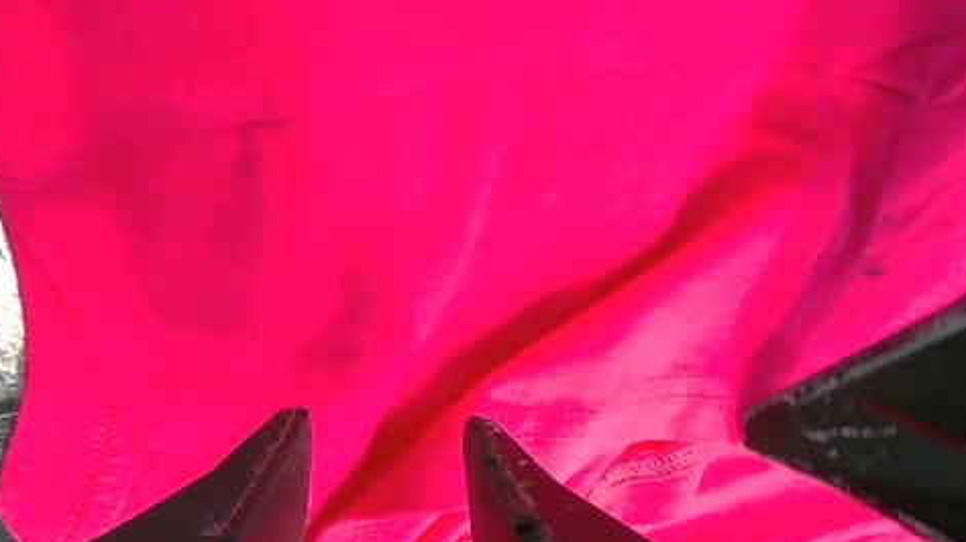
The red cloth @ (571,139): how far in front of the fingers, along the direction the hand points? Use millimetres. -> Approx. 61 millimeters.
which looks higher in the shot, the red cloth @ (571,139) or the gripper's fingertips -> In the shot, the red cloth @ (571,139) appears higher than the gripper's fingertips.
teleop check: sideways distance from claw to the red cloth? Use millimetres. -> Maybe 39 millimeters right.
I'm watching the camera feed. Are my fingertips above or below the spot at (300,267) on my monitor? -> The fingertips appear below the spot at (300,267) in the 2D image.
